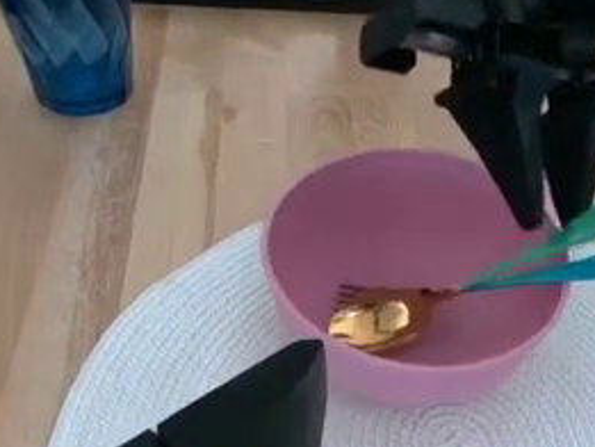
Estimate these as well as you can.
- The surface at <340, 286> — depth?
Options: 80.6 centimetres | 41.7 centimetres | 11.2 centimetres | 21.6 centimetres
- 41.7 centimetres
- How much larger is the depth of the surface at <60, 215> than that of the surface at <96, 359>?
Options: 15.8 centimetres | 1.8 centimetres | 7.7 centimetres | 3.7 centimetres
- 7.7 centimetres
- how far the surface at <288, 363> from the surface at <340, 286>
Options: 19.4 centimetres | 7.0 centimetres | 32.4 centimetres | 11.6 centimetres
- 32.4 centimetres
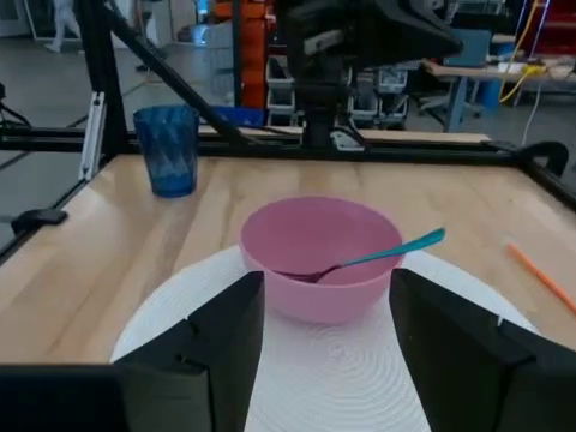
- The surface at <41, 233> — depth?
Options: 15.8 centimetres | 32.5 centimetres | 22.6 centimetres | 46.7 centimetres
- 46.7 centimetres
- How much larger is the depth of the surface at <553, 210> than that of the surface at <108, 264>?
Options: 13.9 centimetres | 7.6 centimetres
- 13.9 centimetres
- how far the surface at <33, 185> from the surface at <553, 210>
Options: 486.9 centimetres | 148.6 centimetres | 269.0 centimetres
- 269.0 centimetres
